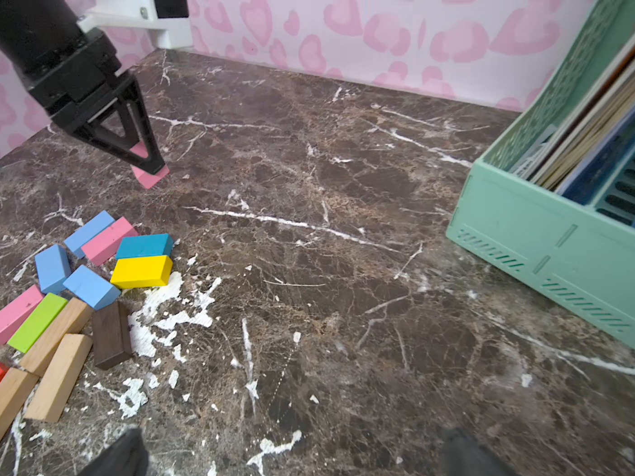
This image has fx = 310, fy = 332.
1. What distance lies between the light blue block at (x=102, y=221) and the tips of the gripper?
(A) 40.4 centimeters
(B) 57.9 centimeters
A
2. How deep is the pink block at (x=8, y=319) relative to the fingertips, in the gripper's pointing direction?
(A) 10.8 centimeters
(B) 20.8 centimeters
B
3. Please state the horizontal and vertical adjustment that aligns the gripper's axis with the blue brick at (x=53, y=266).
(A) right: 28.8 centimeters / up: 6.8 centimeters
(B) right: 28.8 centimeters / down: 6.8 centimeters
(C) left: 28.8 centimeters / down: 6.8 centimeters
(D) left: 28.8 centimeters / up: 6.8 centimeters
C
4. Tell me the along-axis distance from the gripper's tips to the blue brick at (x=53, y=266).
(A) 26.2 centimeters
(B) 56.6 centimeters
A
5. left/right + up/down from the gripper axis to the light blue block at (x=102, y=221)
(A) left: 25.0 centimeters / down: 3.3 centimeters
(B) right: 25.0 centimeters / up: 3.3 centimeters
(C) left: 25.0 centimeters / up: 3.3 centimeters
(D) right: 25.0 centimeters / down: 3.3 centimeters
A
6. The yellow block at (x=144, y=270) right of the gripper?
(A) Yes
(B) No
B
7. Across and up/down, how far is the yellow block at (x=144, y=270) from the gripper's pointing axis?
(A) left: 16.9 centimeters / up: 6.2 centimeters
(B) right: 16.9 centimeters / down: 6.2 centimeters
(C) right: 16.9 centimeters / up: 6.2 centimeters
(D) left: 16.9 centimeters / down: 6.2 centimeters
D
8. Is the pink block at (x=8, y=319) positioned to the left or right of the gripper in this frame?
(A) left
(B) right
A
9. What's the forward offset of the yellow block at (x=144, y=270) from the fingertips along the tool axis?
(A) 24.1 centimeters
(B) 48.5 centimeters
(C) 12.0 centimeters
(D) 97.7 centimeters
A
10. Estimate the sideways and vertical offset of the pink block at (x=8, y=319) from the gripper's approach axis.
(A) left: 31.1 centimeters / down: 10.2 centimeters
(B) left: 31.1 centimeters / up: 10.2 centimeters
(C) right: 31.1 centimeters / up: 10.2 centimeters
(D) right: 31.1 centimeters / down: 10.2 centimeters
A
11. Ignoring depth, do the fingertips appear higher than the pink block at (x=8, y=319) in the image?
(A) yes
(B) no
B
